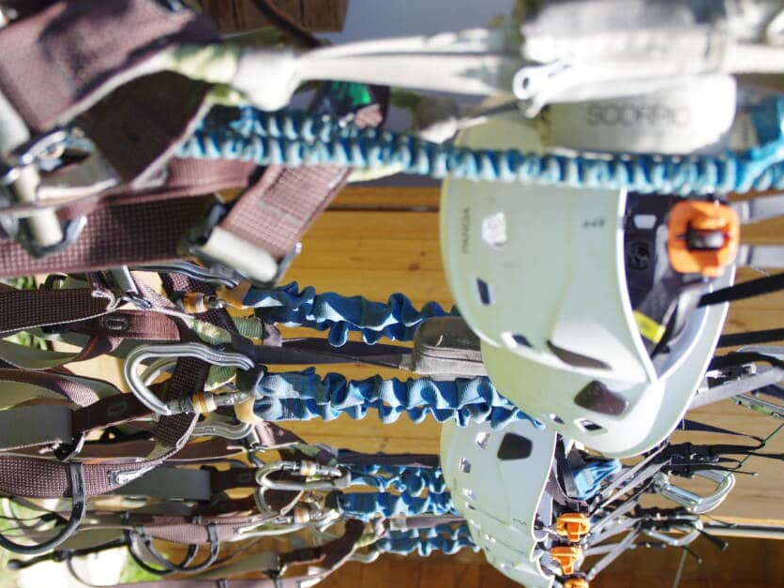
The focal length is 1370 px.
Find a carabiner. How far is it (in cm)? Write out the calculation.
Position in the image: (181, 353)
Edges: (123, 373), (251, 367)
Span in pixels = √((251 - 123)² + (373 - 367)²) = 128 px
Physical span ≈ 10.7 cm
Distance = focal length · physical span / span in pixels = 1370 · 10.7 / 128 = 114.5 cm
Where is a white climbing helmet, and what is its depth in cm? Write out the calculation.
Position in the image: (569, 303)
Edges: (459, 137), (665, 438)
Span in pixels = √((665 - 459)² + (438 - 137)²) = 365 px
Physical span ≈ 25.4 cm
Distance = focal length · physical span / span in pixels = 1370 · 25.4 / 365 = 95.3 cm
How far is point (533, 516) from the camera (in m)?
1.31
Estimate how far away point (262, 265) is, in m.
0.92
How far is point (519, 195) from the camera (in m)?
0.92
